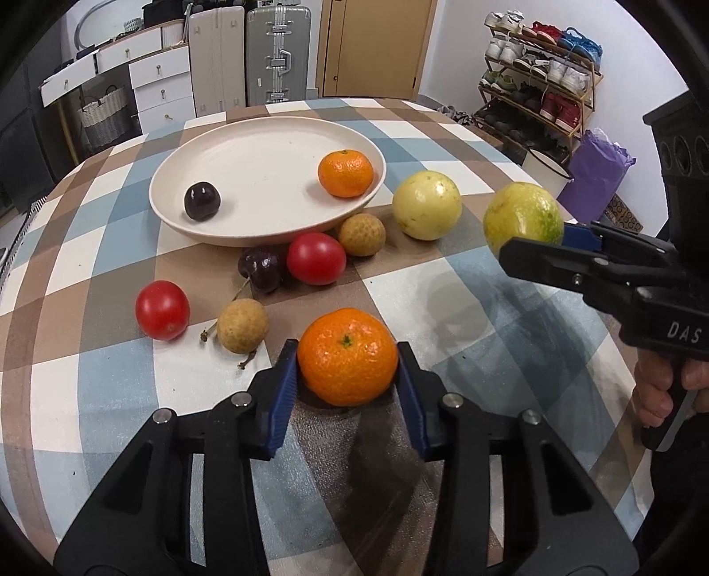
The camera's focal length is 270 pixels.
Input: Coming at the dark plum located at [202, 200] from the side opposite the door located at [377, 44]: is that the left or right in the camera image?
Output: Left
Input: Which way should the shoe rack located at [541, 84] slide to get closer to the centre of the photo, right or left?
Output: Left
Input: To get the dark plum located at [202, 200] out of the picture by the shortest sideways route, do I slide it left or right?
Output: Left
